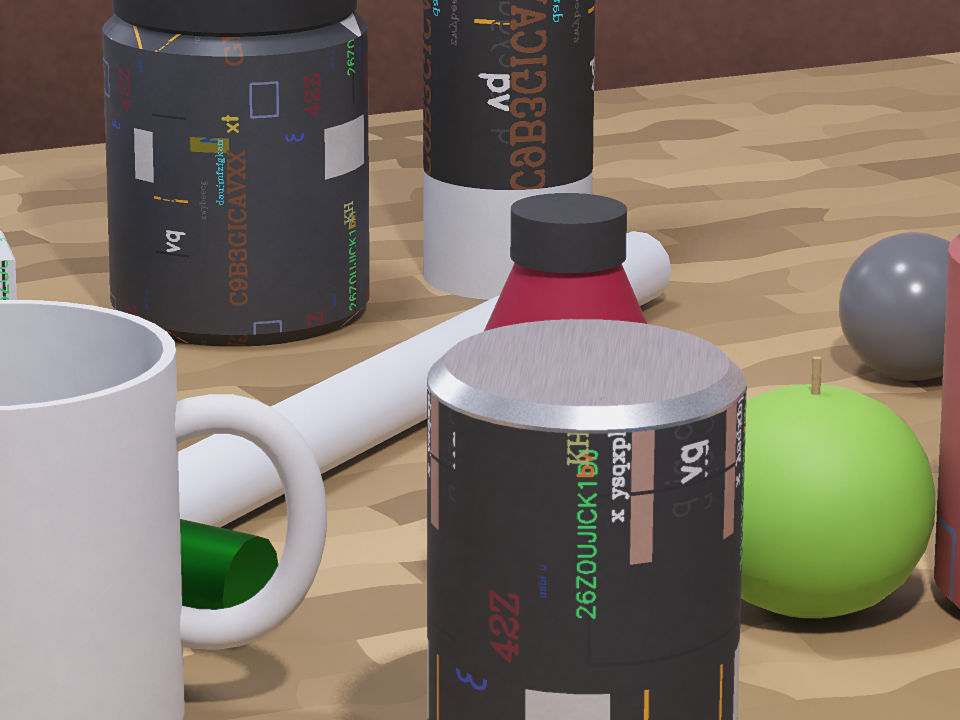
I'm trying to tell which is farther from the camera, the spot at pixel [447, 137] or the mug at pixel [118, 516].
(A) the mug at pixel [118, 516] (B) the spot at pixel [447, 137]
(B)
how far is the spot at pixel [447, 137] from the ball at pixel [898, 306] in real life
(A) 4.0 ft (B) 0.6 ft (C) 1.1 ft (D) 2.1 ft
(B)
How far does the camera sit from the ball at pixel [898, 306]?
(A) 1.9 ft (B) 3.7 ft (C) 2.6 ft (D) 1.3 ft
(B)
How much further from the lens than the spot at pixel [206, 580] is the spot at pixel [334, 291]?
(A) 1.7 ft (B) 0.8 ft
(B)
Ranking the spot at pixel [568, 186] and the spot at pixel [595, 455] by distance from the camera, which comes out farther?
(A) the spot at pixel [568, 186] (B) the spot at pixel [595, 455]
(A)
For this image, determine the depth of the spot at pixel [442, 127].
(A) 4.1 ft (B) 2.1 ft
(A)
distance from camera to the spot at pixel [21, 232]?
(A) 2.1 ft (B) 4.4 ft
(B)
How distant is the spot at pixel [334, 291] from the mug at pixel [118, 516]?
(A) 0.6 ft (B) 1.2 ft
(B)
